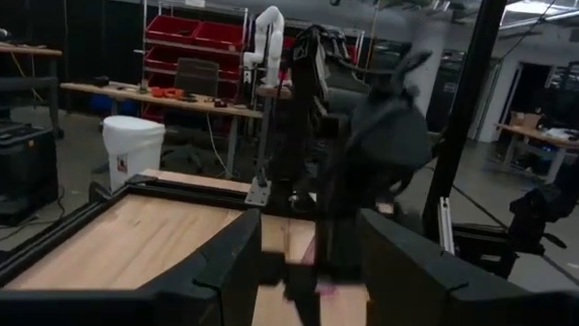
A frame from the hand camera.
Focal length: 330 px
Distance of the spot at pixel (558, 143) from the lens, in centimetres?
389 centimetres

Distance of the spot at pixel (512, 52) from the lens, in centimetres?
489 centimetres

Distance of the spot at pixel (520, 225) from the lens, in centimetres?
80 centimetres

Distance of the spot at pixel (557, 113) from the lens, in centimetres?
462 centimetres

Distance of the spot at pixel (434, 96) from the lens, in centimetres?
515 centimetres

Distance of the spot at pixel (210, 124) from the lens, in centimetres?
318 centimetres

